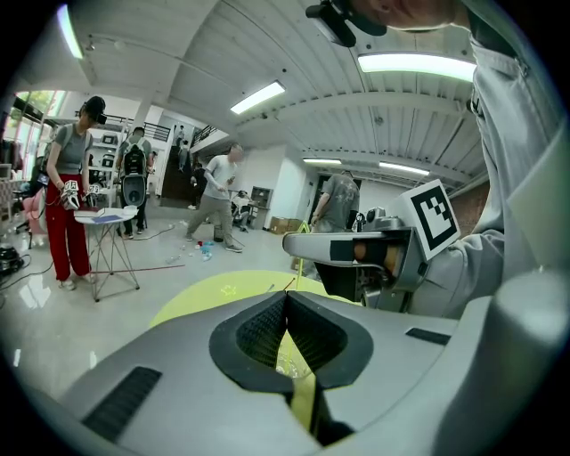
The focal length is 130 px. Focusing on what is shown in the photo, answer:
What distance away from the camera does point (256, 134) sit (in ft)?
12.301

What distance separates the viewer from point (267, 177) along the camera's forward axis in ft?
14.208

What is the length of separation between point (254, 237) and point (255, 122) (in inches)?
119.53

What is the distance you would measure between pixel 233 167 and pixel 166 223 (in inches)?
92.15

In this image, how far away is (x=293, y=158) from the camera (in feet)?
14.174

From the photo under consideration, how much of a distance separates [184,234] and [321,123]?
3849 millimetres

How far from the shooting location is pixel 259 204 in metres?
4.433

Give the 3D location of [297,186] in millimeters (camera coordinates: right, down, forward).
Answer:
(393, -1492, 4865)

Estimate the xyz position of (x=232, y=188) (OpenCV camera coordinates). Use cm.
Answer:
(-224.9, -161.6, 533.2)

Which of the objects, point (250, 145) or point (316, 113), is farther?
point (250, 145)

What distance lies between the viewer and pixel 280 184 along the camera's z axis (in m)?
4.279

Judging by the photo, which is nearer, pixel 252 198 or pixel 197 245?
pixel 197 245

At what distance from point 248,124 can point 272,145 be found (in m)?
1.301

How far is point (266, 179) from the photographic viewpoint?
4343 mm

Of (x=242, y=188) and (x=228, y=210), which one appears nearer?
(x=228, y=210)

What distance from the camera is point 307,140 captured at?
3.537m

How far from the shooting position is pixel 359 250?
0.421ft

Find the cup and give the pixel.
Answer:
(289, 361)
